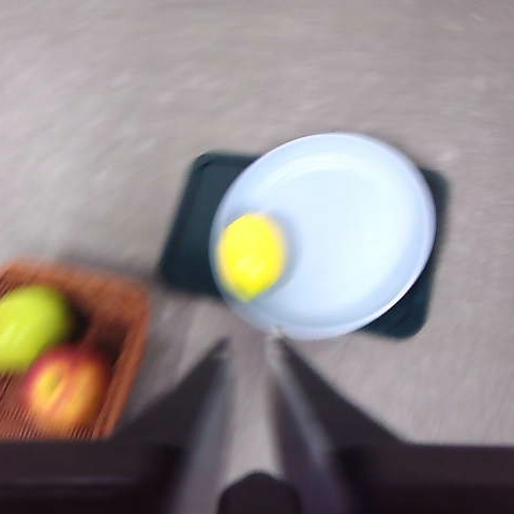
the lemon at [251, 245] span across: 0.068 m
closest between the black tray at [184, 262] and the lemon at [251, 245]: The lemon
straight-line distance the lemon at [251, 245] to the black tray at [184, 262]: 0.106 m
